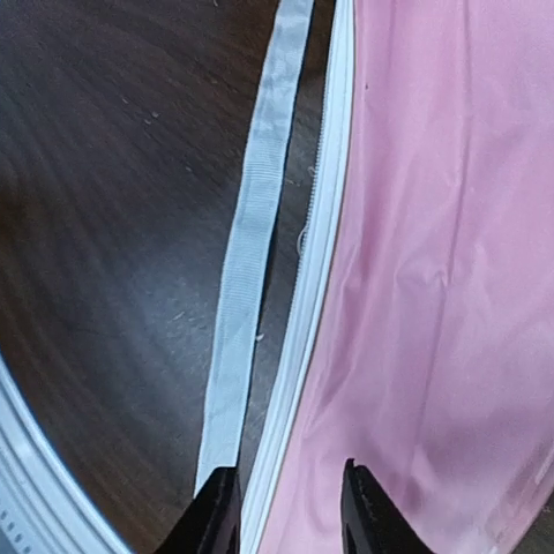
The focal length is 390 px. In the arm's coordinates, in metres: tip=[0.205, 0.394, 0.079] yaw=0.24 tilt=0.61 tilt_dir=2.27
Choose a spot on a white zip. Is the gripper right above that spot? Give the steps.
White zip: pixel (314, 267)
Spot straight below the gripper: (336, 424)
Error right in the picture ≈ -0.007 m
Error up in the picture ≈ 0.067 m
Picture right, in the arm's axes = (cos(yaw), sin(yaw)) = (cos(0.24), sin(0.24)) = (0.971, 0.238)
Picture up, in the arm's axes = (-sin(yaw), cos(yaw)) = (-0.238, 0.971)
Move = error right * picture right + error up * picture up = -0.007 * (0.971, 0.238) + 0.067 * (-0.238, 0.971) = (-0.023, 0.063) m
Target = tip + move = (0.205, 0.394) + (-0.023, 0.063) = (0.182, 0.457) m
Distance to move = sqrt((-0.023)^2 + 0.063^2) = 0.067 m
Lined up (within 0.02 m)? 0.067 >= 0.02, so no
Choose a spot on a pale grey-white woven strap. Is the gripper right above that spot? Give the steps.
Pale grey-white woven strap: pixel (255, 218)
Spot straight below the gripper: (336, 424)
Error right in the picture ≈ -0.034 m
Error up in the picture ≈ 0.090 m
Picture right, in the arm's axes = (cos(yaw), sin(yaw)) = (cos(0.24), sin(0.24)) = (0.971, 0.238)
Picture up, in the arm's axes = (-sin(yaw), cos(yaw)) = (-0.238, 0.971)
Move = error right * picture right + error up * picture up = -0.034 * (0.971, 0.238) + 0.090 * (-0.238, 0.971) = (-0.054, 0.079) m
Target = tip + move = (0.205, 0.394) + (-0.054, 0.079) = (0.151, 0.473) m
Distance to move = sqrt((-0.054)^2 + 0.079^2) = 0.096 m
Lined up (within 0.02 m)? 0.096 >= 0.02, so no
